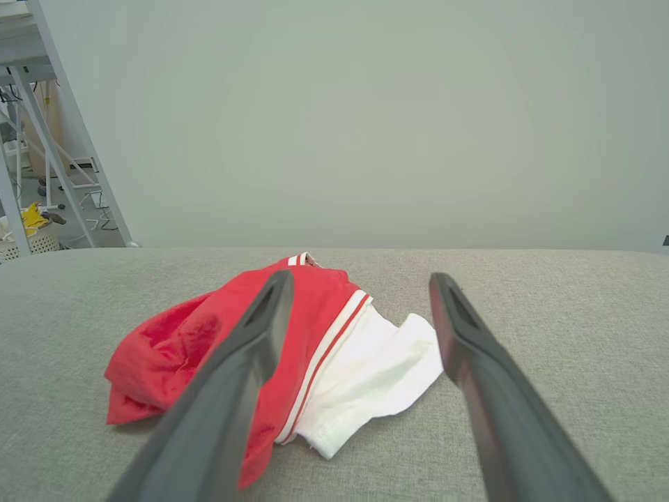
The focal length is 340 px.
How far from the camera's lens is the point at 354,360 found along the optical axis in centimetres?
26.6

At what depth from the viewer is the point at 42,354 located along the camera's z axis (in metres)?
0.33

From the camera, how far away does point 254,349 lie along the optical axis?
0.08m

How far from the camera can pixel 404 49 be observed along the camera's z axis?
524 millimetres

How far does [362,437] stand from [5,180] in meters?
1.36

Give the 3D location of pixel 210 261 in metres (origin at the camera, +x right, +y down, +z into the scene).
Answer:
(-0.166, 0.014, 0.470)

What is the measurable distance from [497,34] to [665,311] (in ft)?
1.39

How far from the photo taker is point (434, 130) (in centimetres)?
57.1

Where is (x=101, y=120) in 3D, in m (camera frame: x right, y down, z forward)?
(-0.490, -0.274, 0.728)

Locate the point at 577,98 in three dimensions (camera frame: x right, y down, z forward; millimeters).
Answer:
(371, -233, 498)

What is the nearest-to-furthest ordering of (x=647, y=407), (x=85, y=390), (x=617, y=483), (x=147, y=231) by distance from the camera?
(x=617, y=483) → (x=647, y=407) → (x=85, y=390) → (x=147, y=231)

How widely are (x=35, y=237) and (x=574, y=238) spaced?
1752 millimetres

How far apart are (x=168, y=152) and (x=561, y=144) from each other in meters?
0.74

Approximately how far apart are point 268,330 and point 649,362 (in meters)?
0.31

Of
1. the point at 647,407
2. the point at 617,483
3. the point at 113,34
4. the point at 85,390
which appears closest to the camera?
the point at 617,483

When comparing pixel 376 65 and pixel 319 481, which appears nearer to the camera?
pixel 319 481

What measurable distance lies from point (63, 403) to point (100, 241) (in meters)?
1.56

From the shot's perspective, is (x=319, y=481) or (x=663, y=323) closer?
(x=319, y=481)

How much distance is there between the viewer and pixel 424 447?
0.21 meters

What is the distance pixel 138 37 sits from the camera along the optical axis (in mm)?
619

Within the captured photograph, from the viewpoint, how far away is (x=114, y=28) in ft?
2.04

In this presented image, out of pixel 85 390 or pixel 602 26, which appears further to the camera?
pixel 602 26

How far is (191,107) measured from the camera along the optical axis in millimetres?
659
